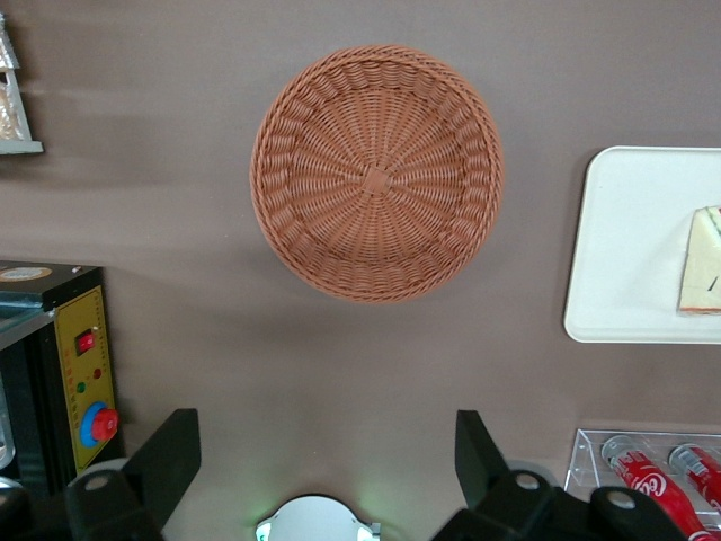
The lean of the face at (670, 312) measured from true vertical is 90°.
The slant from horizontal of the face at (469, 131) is 59°.
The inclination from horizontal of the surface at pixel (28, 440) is 6°.
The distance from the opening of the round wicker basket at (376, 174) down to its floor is 46 mm.
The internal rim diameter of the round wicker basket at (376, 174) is 273 mm.
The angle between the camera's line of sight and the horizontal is 74°.
